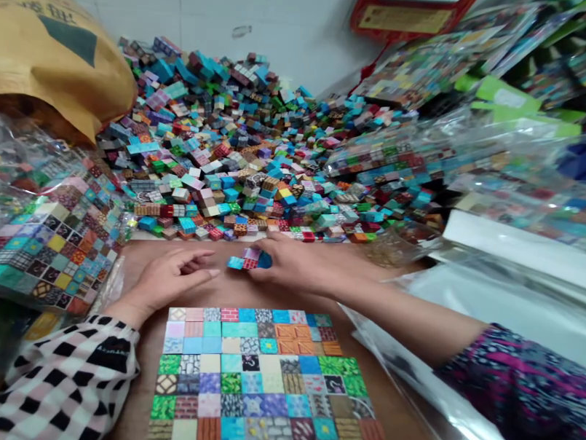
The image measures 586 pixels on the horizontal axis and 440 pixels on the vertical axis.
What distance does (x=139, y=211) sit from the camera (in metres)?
0.318

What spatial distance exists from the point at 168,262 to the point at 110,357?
13.8 cm

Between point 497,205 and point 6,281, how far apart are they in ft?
2.275

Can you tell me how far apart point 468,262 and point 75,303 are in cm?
56.0

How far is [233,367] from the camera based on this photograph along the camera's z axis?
21.0 centimetres

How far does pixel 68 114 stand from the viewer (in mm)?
221

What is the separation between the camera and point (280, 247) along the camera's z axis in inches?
11.60

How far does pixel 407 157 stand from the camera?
20.35 inches

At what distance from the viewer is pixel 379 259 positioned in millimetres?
454

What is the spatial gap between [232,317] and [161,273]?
0.108 m

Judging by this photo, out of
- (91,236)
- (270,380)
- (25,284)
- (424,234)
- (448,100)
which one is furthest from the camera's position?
(448,100)

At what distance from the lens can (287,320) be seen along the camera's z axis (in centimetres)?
27.2

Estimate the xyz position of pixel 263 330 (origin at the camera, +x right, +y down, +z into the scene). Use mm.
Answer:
(-31, 165, 253)

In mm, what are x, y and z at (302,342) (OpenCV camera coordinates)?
(11, 179, 258)

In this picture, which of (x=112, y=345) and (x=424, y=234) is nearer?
(x=112, y=345)

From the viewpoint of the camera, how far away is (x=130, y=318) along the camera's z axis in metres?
0.195

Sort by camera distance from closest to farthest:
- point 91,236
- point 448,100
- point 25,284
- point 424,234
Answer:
1. point 25,284
2. point 91,236
3. point 424,234
4. point 448,100

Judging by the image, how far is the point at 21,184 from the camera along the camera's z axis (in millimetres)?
205

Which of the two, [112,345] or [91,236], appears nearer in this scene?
[112,345]

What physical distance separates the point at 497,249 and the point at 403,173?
0.720 ft

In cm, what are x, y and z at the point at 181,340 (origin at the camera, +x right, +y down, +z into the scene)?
(-11.3, 16.9, 20.9)

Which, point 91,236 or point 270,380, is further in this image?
point 91,236

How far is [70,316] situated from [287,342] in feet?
0.887
